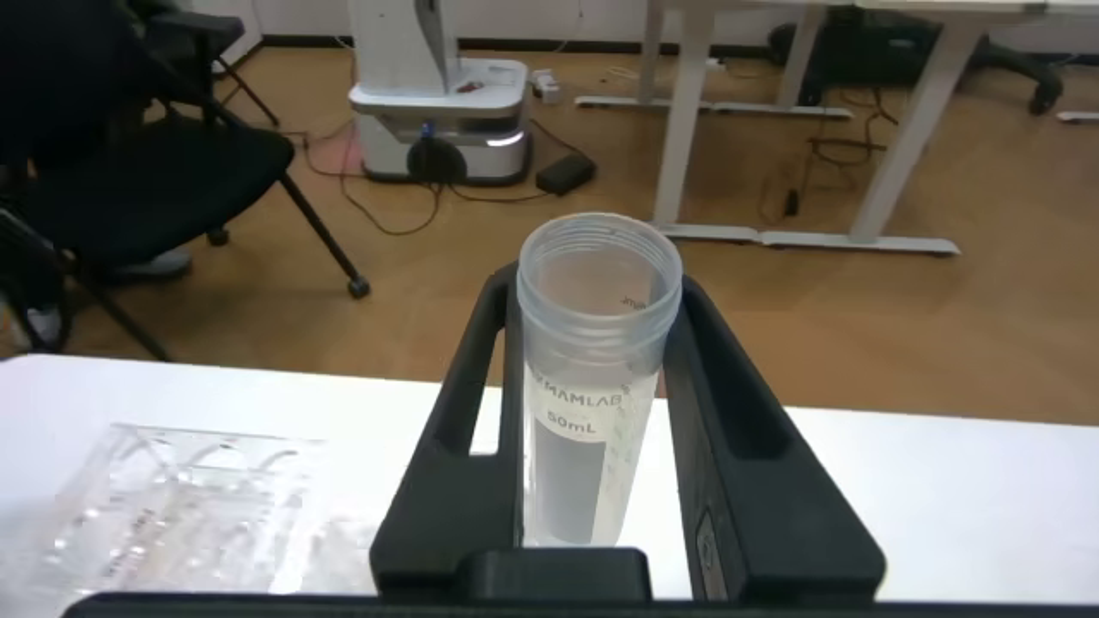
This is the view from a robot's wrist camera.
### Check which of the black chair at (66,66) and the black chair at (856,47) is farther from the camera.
black chair at (856,47)

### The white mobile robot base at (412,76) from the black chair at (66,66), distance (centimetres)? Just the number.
90.3

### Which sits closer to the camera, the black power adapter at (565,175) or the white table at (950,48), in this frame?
white table

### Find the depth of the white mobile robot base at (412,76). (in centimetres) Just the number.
177.2

